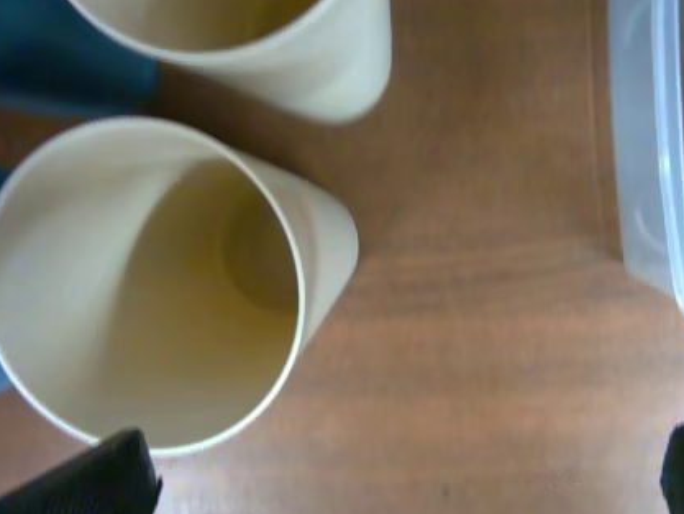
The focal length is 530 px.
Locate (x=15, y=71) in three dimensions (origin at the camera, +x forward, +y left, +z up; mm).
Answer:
(240, 134, 77)

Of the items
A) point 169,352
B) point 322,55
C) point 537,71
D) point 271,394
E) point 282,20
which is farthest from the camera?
point 282,20

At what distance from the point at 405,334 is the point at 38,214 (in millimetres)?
196

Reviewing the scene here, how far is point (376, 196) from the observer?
0.997 ft

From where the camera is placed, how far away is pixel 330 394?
319 mm

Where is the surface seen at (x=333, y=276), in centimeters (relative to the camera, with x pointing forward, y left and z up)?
(21.0, 0.3, -0.8)

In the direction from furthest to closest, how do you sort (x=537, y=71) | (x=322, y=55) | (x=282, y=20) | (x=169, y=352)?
1. (x=282, y=20)
2. (x=537, y=71)
3. (x=169, y=352)
4. (x=322, y=55)

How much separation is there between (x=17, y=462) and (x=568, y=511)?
34.4 centimetres

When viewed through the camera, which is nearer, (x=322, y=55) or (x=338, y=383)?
(x=322, y=55)

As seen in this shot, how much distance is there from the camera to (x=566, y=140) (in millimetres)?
282

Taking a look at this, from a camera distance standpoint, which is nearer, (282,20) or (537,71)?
(537,71)

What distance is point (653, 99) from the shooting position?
0.610ft

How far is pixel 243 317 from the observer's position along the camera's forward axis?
284mm

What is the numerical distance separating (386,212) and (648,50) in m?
0.16

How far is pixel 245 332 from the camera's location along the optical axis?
0.26 m

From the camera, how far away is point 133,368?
190 mm

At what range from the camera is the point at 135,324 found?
207 millimetres

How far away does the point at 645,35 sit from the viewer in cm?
18.8

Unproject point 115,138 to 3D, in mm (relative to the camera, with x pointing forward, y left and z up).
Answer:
(157, 62, 33)

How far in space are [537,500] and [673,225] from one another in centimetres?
19.6

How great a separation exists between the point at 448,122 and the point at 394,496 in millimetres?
223

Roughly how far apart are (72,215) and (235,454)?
20.5 cm

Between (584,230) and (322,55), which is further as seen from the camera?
(584,230)
